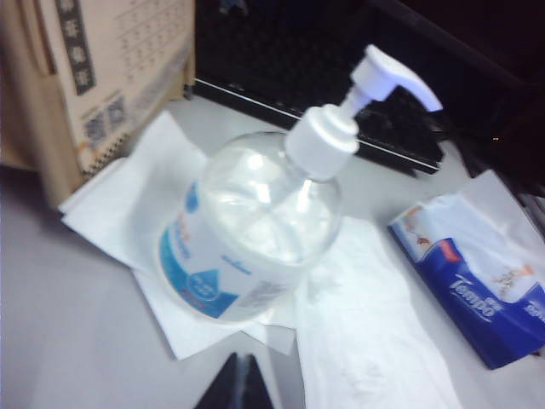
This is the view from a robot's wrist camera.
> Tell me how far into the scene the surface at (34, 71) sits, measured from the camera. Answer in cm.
Roughly 16.2 cm.
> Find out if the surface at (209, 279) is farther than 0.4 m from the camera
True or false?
False.
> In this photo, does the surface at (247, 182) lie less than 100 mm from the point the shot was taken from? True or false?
False.
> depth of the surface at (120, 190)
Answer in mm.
Roughly 219 mm.
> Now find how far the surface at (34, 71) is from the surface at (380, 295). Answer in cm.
Roughly 28.4 cm.
